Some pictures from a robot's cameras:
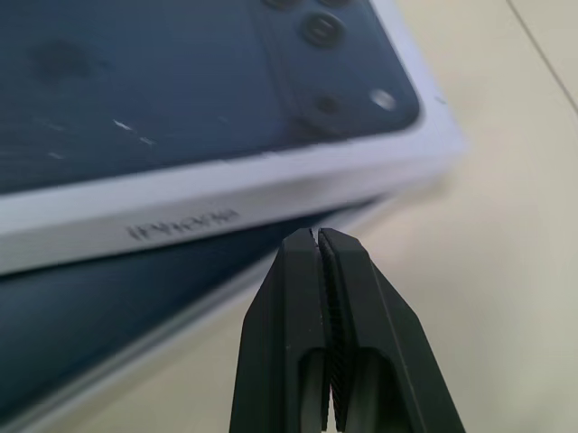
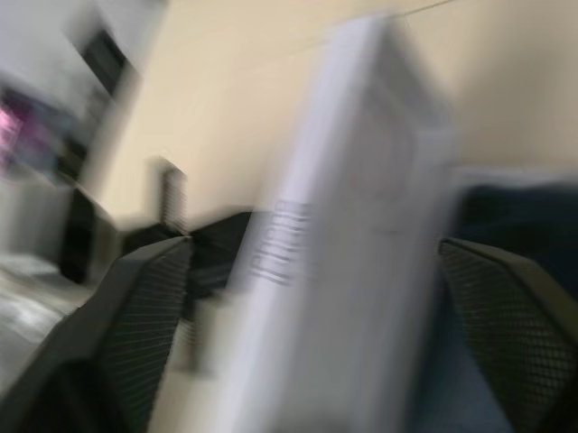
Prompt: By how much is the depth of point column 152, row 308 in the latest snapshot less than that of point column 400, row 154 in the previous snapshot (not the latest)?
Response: 3.9 centimeters

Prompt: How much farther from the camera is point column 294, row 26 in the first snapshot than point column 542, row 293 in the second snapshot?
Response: 5.3 centimeters

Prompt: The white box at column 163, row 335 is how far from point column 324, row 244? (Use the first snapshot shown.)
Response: 5.9 centimeters

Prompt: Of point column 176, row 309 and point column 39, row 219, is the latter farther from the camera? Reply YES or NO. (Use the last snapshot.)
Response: YES

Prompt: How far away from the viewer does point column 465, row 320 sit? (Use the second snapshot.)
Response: 9.0 centimeters

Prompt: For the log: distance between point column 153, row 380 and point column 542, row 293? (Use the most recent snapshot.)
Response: 7.8 centimeters

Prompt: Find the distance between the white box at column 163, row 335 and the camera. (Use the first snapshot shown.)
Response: 10.6 centimeters

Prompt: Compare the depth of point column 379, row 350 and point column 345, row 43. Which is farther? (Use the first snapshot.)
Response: Point column 345, row 43

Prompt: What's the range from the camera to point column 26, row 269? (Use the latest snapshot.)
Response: 14.6 centimeters

